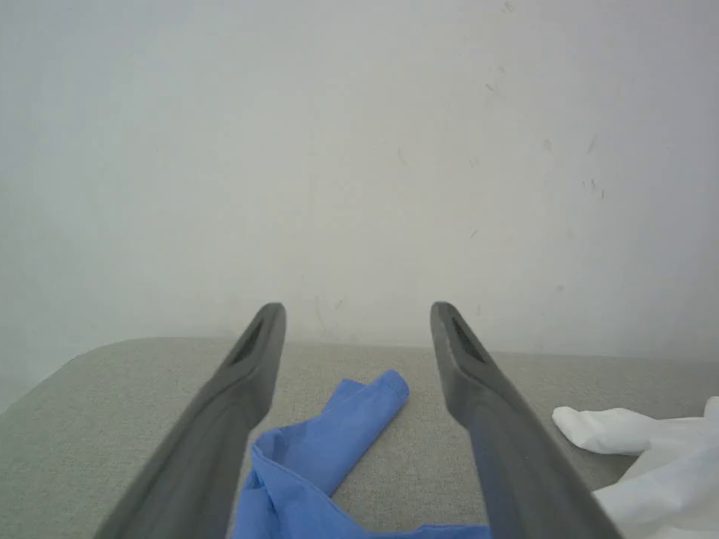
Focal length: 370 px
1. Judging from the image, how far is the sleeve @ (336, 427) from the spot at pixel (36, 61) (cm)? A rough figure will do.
Approx. 61cm.
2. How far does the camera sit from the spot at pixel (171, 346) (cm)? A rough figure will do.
Approx. 46cm.
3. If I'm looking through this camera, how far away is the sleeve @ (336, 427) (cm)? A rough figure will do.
Approx. 30cm.
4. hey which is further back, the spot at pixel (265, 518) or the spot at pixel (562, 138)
The spot at pixel (562, 138).
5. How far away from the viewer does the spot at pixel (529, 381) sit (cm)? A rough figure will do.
Approx. 39cm.
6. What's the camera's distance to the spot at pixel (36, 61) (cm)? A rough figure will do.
Approx. 48cm.
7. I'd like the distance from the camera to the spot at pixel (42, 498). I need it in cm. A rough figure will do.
Approx. 26cm.
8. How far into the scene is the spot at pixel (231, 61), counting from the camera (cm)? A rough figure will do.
Approx. 48cm.
